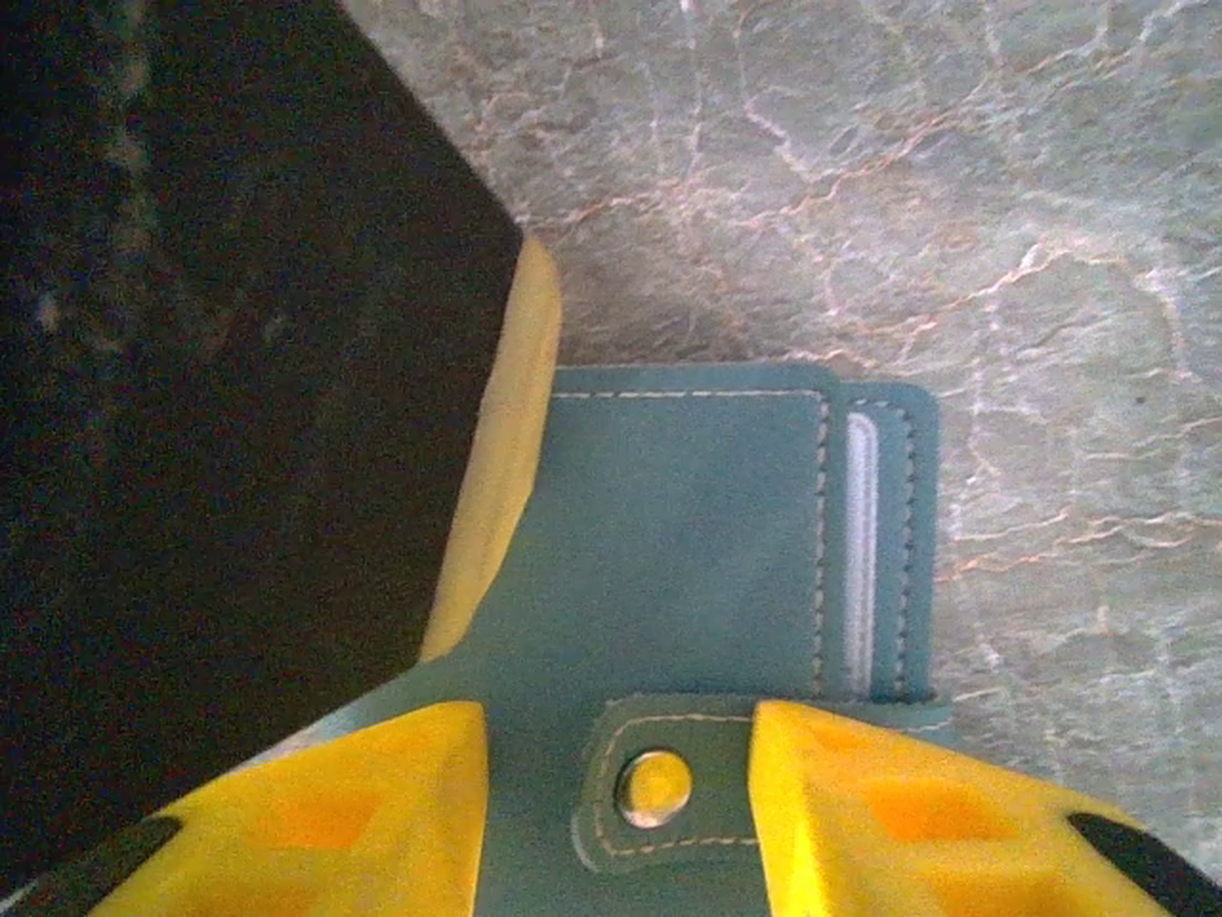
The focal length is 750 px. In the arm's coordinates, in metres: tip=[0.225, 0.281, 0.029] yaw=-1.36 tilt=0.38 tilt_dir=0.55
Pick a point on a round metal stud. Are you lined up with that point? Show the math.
Round metal stud: pixel (655, 786)
Spot straight below the gripper: (621, 733)
Gap right in the picture ≈ 0.005 m
Gap up in the picture ≈ -0.006 m
Picture right, in the arm's axes = (cos(yaw), sin(yaw)) = (cos(-1.36), sin(-1.36)) = (0.209, -0.978)
Picture up, in the arm's axes = (-sin(yaw), cos(yaw)) = (0.978, 0.209)
Move = gap right · picture right + gap up · picture up = 0.005 · (0.209, -0.978) + (-0.006) · (0.978, 0.209) = (-0.005, -0.006) m
New position = tip + move = (0.225, 0.281) + (-0.005, -0.006) = (0.220, 0.275) m
Distance to move = √((-0.005)² + (-0.006)²) = 0.008 m
Lined up (within 0.02 m)? 0.008 < 0.02, so yes
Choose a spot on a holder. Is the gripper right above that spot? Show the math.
Holder: pixel (688, 516)
Spot straight below the gripper: (621, 733)
Gap right in the picture ≈ 0.008 m
Gap up in the picture ≈ 0.027 m
Picture right, in the arm's axes = (cos(yaw), sin(yaw)) = (cos(-1.36), sin(-1.36)) = (0.209, -0.978)
Picture up, in the arm's axes = (-sin(yaw), cos(yaw)) = (0.978, 0.209)
Move = gap right · picture right + gap up · picture up = 0.008 · (0.209, -0.978) + 0.027 · (0.978, 0.209) = (0.028, -0.002) m
New position = tip + move = (0.225, 0.281) + (0.028, -0.002) = (0.253, 0.279) m
Distance to move = √(0.028² + (-0.002)²) = 0.028 m
Lined up (within 0.02 m)? 0.028 ≥ 0.02, so no
